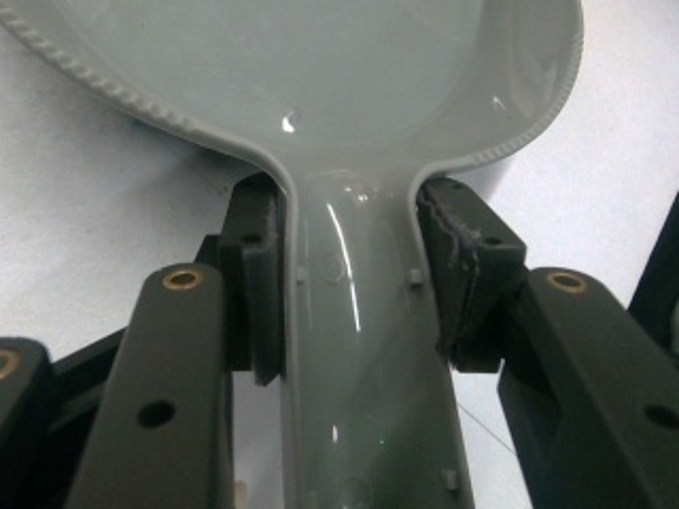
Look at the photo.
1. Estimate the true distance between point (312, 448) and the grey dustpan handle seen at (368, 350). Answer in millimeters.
20
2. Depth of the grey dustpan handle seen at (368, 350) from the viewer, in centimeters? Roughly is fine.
9
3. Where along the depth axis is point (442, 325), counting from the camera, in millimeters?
91
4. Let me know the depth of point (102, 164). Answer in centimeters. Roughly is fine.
12
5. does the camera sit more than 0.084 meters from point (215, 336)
no
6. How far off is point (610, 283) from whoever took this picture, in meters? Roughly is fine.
0.17
